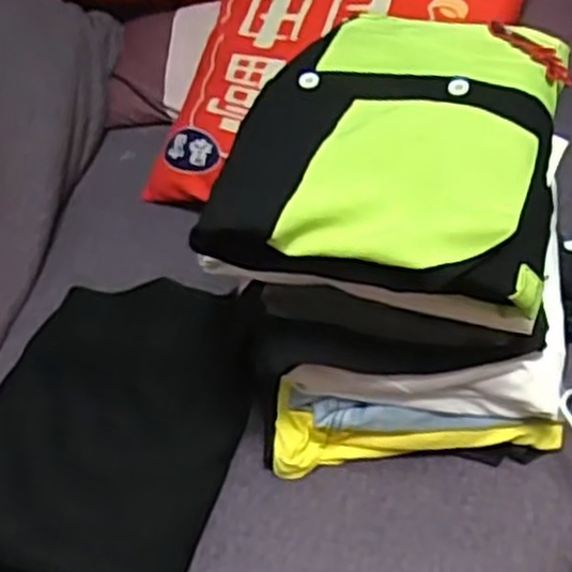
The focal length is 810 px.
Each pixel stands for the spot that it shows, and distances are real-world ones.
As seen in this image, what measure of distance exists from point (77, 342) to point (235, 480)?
0.587 ft

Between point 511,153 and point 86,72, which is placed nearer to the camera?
point 511,153

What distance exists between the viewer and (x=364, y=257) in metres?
0.479

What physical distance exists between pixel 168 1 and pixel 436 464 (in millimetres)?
686

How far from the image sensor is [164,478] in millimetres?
629

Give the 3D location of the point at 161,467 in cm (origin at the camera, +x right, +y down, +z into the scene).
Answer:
(-9.1, 13.6, 63.5)

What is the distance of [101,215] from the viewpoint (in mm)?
919

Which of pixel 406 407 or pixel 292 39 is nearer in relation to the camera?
pixel 406 407

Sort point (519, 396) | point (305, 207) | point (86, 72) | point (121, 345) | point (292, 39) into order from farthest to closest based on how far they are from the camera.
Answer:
1. point (86, 72)
2. point (292, 39)
3. point (121, 345)
4. point (519, 396)
5. point (305, 207)

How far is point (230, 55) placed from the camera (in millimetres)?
873

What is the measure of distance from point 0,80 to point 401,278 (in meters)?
0.614

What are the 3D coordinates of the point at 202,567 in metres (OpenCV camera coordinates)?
(-0.057, 0.200, 0.600)

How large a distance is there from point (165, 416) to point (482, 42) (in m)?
0.380

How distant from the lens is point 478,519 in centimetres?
56.4

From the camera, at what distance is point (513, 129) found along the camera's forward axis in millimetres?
525

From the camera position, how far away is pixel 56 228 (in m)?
0.905

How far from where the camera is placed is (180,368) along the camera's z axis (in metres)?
0.679

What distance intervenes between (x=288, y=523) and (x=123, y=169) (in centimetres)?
51.2

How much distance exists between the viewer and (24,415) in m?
0.678

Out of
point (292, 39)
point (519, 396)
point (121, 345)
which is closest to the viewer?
point (519, 396)

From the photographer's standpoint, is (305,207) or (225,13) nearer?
(305,207)

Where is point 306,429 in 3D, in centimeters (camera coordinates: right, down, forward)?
(1.7, 10.9, 62.6)

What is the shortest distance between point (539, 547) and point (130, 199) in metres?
0.594
